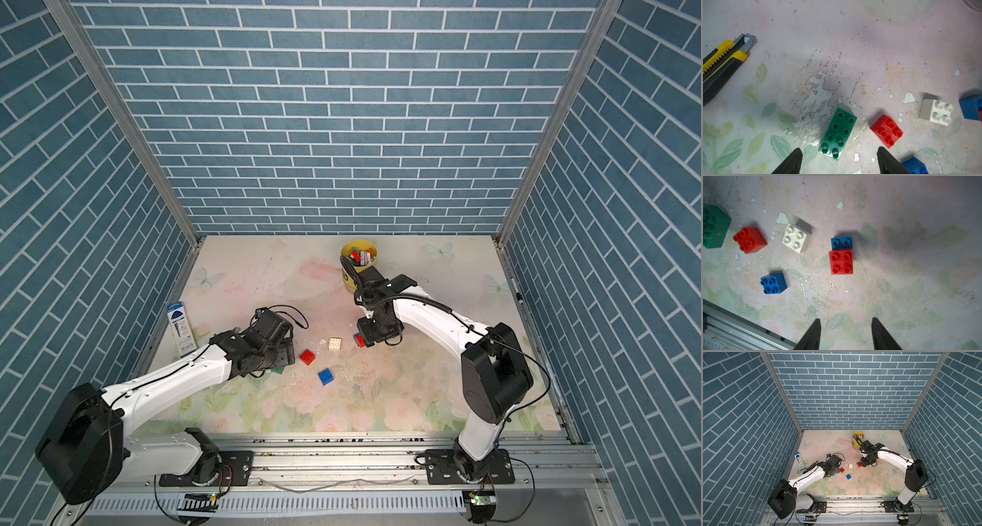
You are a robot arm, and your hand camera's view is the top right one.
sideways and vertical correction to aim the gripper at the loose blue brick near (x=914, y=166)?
Right: 0.113m, down: 0.071m
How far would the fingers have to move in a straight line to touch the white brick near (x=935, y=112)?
0.154m
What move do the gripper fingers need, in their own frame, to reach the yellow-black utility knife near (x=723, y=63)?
Left: 0.163m, up: 0.062m, forward: 0.078m
